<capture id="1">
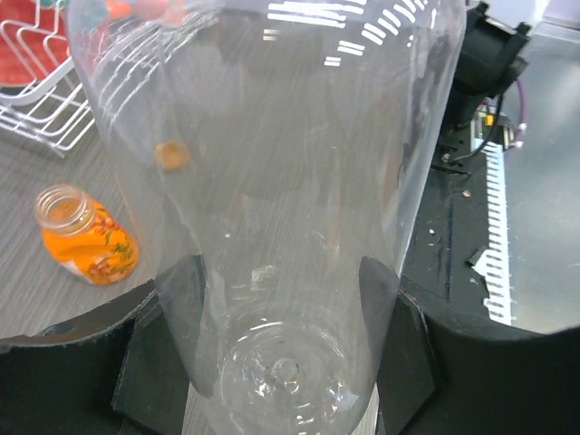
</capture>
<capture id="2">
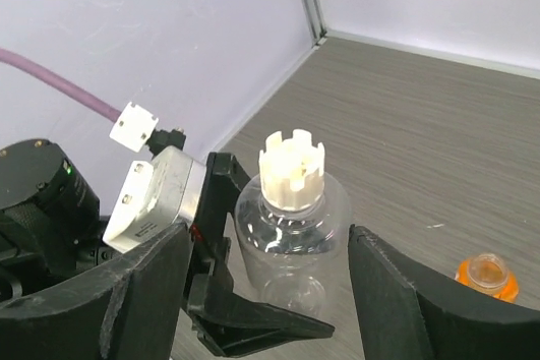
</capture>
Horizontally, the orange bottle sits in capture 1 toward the left.
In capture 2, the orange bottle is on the right.
